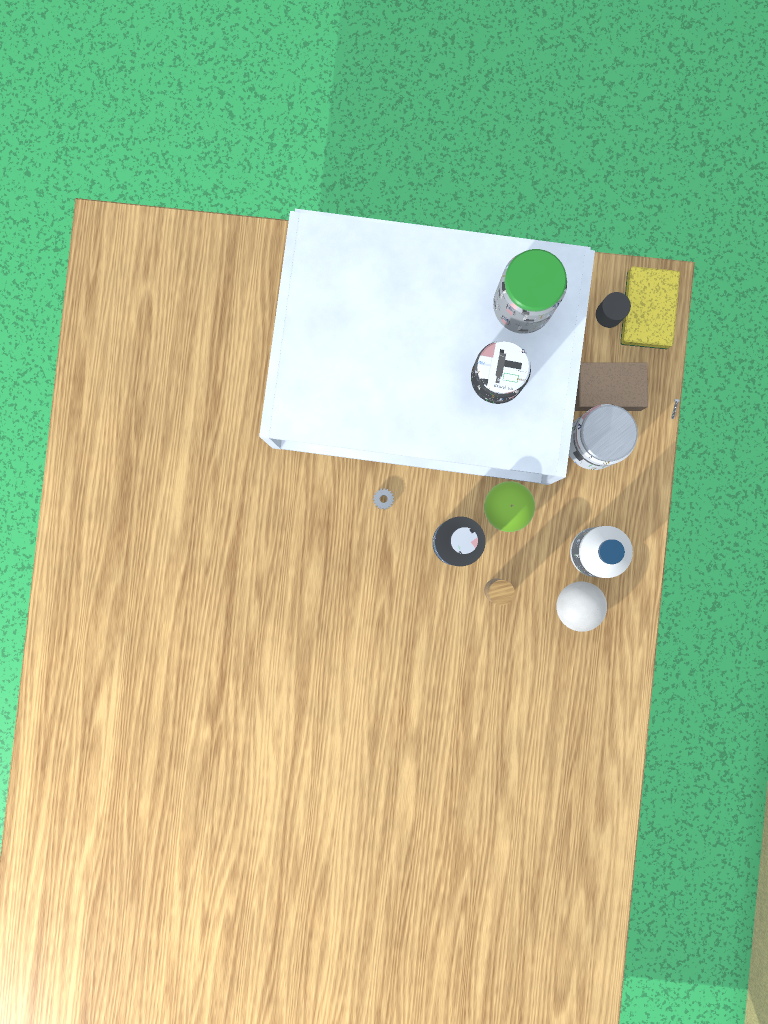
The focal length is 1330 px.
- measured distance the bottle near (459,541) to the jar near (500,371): 0.20 m.
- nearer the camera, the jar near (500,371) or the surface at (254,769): The jar near (500,371).
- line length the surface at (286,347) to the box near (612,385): 0.42 m.
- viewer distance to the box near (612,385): 1.68 m.
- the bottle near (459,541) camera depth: 1.50 m.
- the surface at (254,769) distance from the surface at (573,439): 0.59 m.
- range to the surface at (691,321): 2.40 m.
